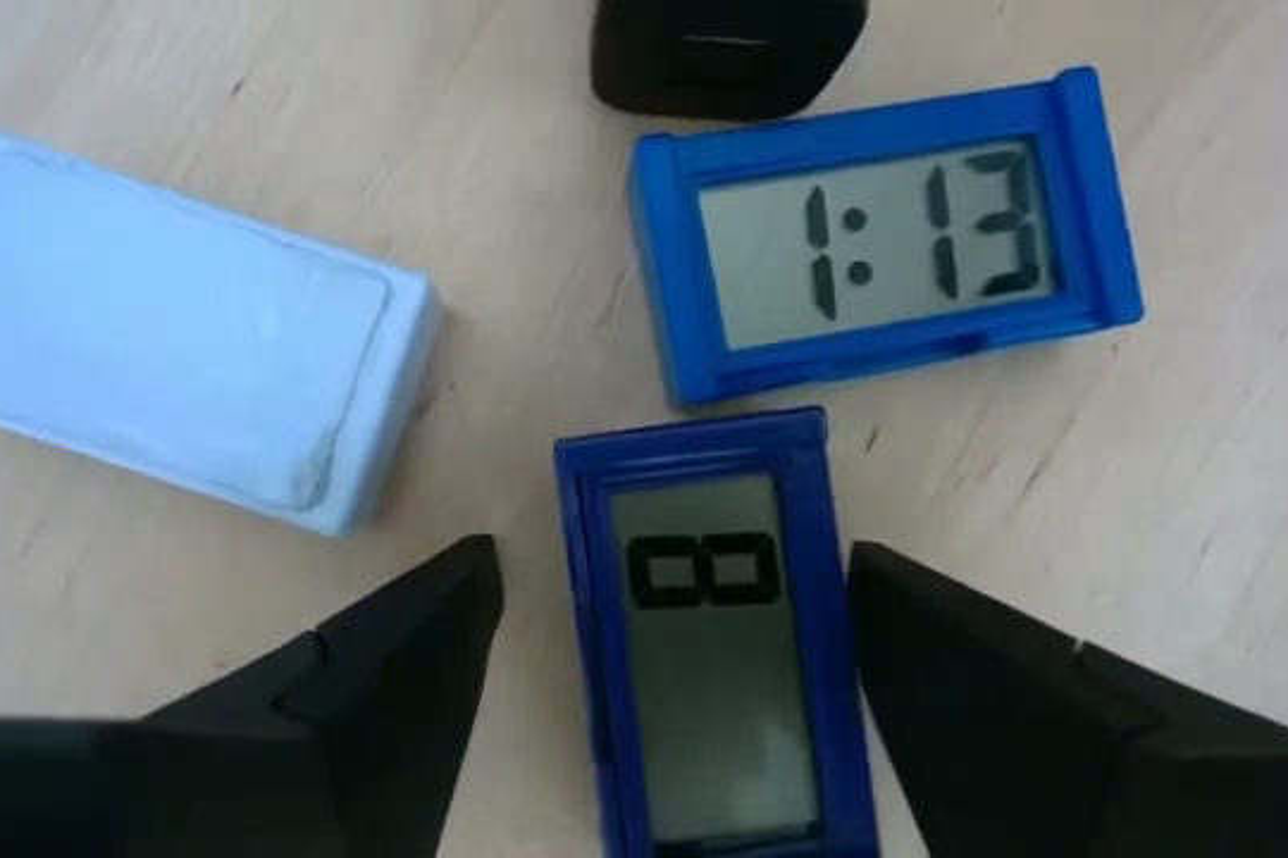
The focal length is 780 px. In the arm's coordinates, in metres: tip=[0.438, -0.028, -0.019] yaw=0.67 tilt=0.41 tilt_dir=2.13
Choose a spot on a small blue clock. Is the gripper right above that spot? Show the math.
Small blue clock: pixel (719, 632)
Where the gripper would land: (665, 571)
Offset right in the picture ≈ 0.004 m
Offset up in the picture ≈ -0.006 m
Picture right, in the arm's axes = (cos(yaw), sin(yaw)) = (cos(0.67), sin(0.67)) = (0.784, 0.621)
Picture up, in the arm's axes = (-sin(yaw), cos(yaw)) = (-0.621, 0.784)
Move = offset right * picture right + offset up * picture up = 0.004 * (0.784, 0.621) + (-0.006) * (-0.621, 0.784) = (0.007, -0.002) m
Goal = tip + move = (0.438, -0.028) + (0.007, -0.002) = (0.445, -0.030) m
Distance to move = sqrt(0.007^2 + (-0.002)^2) = 0.007 m
Lined up (within 0.02 m)? 0.007 < 0.02, so yes
